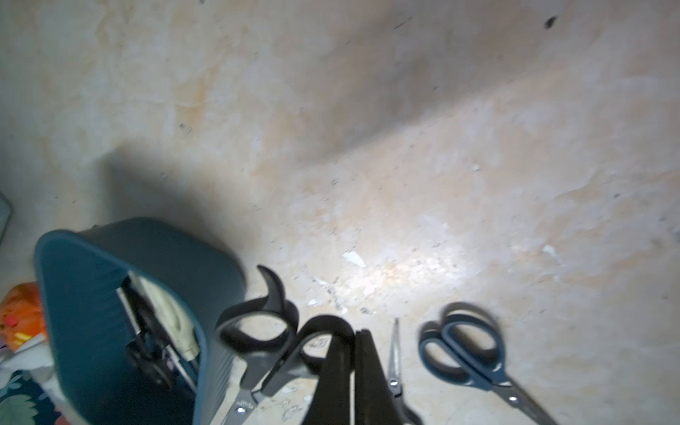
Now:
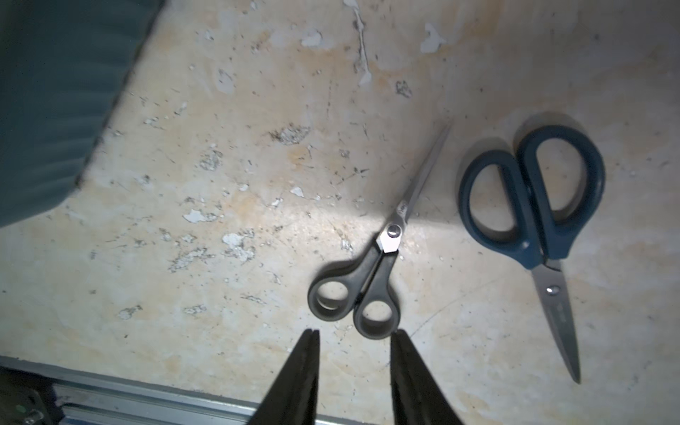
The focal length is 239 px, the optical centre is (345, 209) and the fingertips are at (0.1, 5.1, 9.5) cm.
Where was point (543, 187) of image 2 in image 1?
[465, 348]
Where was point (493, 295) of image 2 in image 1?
[478, 404]
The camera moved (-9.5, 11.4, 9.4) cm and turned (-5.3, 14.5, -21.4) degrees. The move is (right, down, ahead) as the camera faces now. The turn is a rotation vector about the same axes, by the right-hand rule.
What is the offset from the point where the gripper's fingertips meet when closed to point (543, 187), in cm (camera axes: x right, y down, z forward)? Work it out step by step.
In image 1: (465, 348)
Lens distortion: small
Corrected for the turn = (465, 348) rotated by (5.3, -14.5, 21.4) degrees = (347, 332)
Disparity in x = 347 − 543 = -196 px
Pixels from centre = 347 − 345 = 2 px
Depth = (focal length × move right − pixels from centre × move ahead) / disparity = (239 × (-9.5) − 2 × 9.4) / (-196) = (-2270.5 − 18.8) / (-196) = -2289.3 / (-196) = 11.7 cm
Right of the camera = (x − centre x) × depth / focal length = (543 − 345) × 11.7 / 239 = 9.7 cm
Down from the camera = (y − centre y) × depth / focal length = (187 − 209) × 11.7 / 239 = -1.1 cm
From the fingertips = (right, down, depth) − fingertips = (9.7, -1.1, 11.7) − (0.1, 5.1, 9.5) = (9.6, -6.2, 2.2) cm
If I closed now, would that point be between the fingertips? no
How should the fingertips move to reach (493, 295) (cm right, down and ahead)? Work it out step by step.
In image 1: (478, 404)
Lens distortion: small
Corrected for the turn = (478, 404) rotated by (5.3, -14.5, 21.4) degrees = (339, 379)
Disparity in x = 339 − 493 = -154 px
Pixels from centre = 339 − 345 = -6 px
Depth = (focal length × move right − pixels from centre × move ahead) / disparity = (239 × (-9.5) − (-6) × 9.4) / (-154) = (-2270.5 − (-56.4)) / (-154) = -2214.1 / (-154) = 14.4 cm
Right of the camera ≈ 8.9 cm
Down from the camera ≈ 4.8 cm
From the fingertips = (right, down, depth) − fingertips = (8.9, 4.8, 14.4) − (0.1, 5.1, 9.5) = (8.8, -0.3, 4.9) cm
If I closed now, would that point be between the fingertips? no
